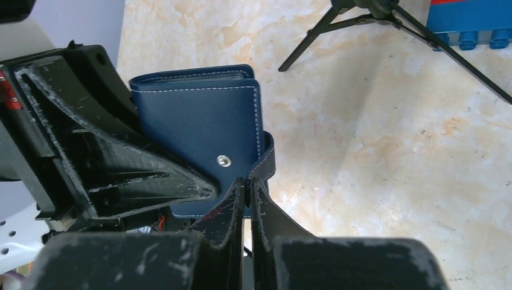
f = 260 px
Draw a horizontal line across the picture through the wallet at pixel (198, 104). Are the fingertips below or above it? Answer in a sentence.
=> In the picture, the fingertips are below the wallet at pixel (198, 104).
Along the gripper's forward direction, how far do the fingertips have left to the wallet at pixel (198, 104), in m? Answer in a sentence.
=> Counting only the direction the gripper points, the wallet at pixel (198, 104) is ahead of the jaw tips by 0.030 m.
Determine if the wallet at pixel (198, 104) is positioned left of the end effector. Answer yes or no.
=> yes
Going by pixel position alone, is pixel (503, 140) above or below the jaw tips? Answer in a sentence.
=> Pixel (503, 140) appears above the jaw tips in the image.
